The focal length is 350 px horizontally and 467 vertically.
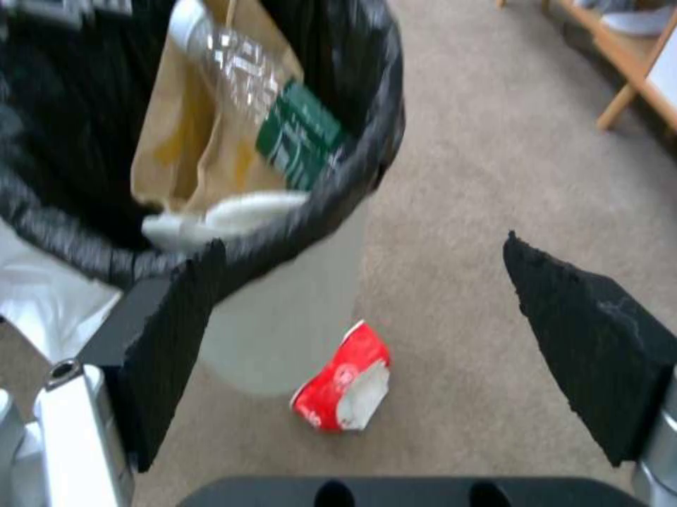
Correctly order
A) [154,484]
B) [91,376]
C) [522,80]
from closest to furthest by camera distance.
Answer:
1. [91,376]
2. [154,484]
3. [522,80]

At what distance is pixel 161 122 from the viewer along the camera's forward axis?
0.986 ft

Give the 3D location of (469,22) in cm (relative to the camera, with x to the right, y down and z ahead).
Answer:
(52.8, -70.3, 139.2)

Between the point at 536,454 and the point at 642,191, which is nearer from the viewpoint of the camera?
the point at 536,454

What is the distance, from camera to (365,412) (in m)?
0.525

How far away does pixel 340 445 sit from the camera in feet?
1.690

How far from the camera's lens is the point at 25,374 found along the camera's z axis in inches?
21.28

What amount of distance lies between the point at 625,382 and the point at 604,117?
122.0 cm

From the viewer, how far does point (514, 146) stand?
37.28 inches

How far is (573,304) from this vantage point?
0.301ft

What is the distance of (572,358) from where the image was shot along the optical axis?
93 mm

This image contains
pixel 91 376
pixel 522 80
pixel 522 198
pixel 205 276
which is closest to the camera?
pixel 91 376

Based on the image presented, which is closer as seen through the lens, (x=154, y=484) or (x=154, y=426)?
(x=154, y=426)

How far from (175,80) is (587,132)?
1.132 meters

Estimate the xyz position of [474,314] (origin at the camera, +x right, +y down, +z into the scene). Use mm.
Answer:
(257, 88, 650)

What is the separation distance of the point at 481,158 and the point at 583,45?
0.829 metres

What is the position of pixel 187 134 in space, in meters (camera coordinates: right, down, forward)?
(-0.139, -0.081, 0.313)

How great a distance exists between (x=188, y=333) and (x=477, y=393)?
0.566m

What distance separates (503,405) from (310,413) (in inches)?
12.44

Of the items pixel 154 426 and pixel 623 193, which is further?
pixel 623 193

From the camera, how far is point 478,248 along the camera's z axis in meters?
0.740

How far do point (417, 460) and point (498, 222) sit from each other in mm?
468

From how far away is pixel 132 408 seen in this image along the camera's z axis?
2.81 inches
